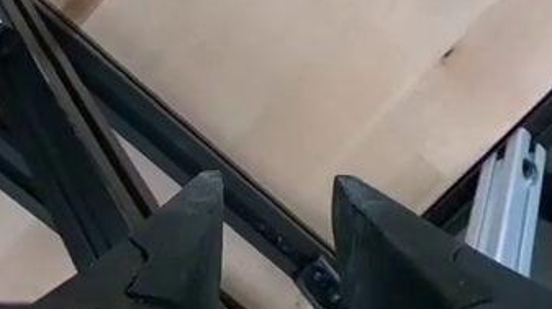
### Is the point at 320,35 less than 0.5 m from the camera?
yes

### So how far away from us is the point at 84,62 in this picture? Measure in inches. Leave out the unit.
8.6

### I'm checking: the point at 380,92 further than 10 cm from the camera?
yes

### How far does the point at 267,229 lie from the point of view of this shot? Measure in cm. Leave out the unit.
25.2

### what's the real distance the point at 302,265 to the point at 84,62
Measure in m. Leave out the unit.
0.136

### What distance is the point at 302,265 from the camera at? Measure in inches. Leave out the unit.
10.1

